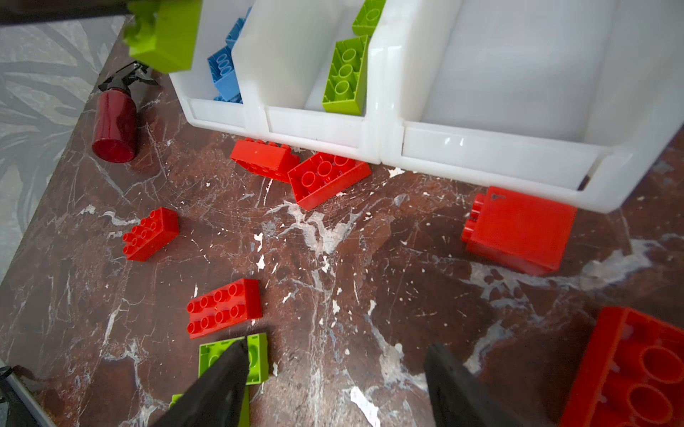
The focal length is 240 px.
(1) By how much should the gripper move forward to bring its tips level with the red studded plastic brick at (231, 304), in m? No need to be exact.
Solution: Roughly 0.09m.
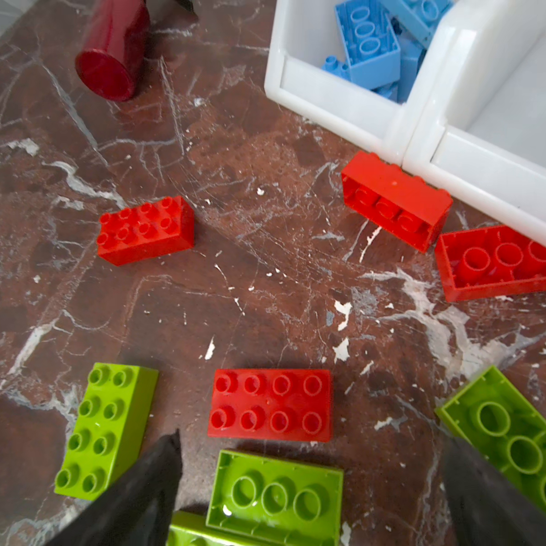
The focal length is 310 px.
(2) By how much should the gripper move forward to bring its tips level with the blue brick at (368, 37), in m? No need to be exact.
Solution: Roughly 0.18m.
